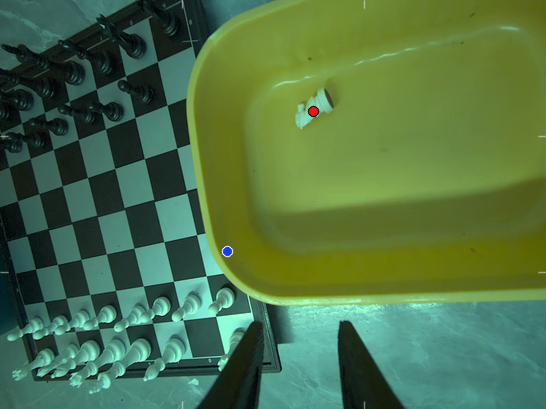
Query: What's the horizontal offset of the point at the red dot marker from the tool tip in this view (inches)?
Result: 0.5 inches to the right, more or less.
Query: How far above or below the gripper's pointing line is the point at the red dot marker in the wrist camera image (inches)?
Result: 2.5 inches up in the tool frame.
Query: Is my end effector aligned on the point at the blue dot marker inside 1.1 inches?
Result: No.
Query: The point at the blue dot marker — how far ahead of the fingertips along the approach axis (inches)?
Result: 2.5 inches in the pointing direction.
